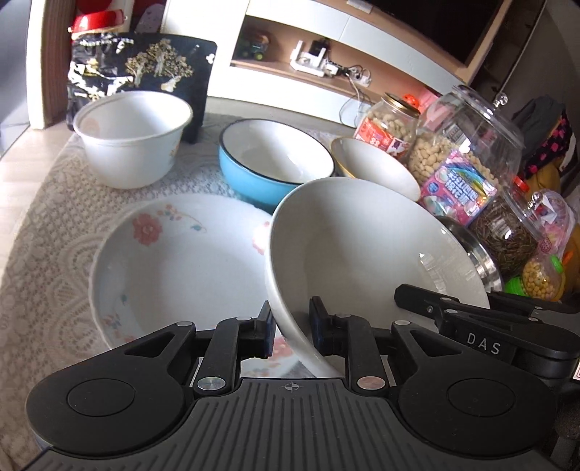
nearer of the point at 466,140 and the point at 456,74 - The point at 466,140
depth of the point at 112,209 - 25.6 centimeters
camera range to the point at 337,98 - 165.6 centimeters
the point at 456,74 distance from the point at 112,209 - 253.8 centimeters
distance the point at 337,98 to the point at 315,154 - 158.3 centimeters
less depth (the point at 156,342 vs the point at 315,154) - The point at 156,342
